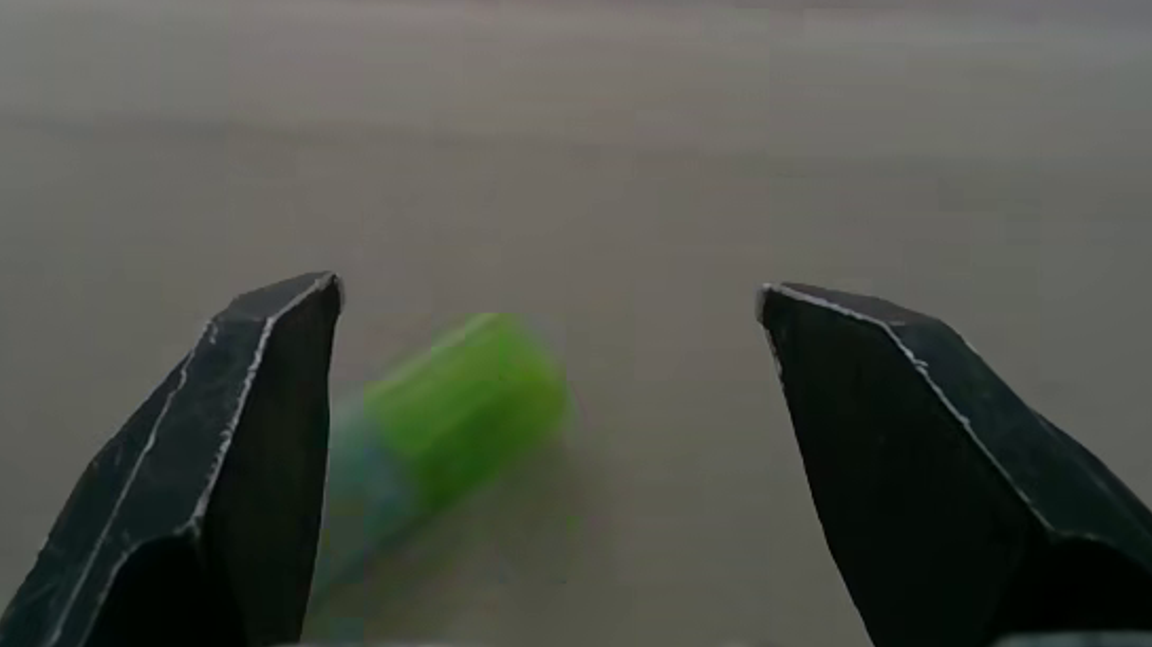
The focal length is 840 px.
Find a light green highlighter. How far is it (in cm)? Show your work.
Pixel: (472, 402)
Edges: (369, 387), (450, 501)
Apparent size = sqrt((450 - 369)^2 + (501 - 387)^2) = 140 px
Real size: about 2.3 cm
Depth = focal length * real size / apparent size = 840 * 2.3 / 140 = 13.8 cm
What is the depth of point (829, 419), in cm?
8.5
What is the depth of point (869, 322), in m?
0.077
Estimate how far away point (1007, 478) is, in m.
0.060
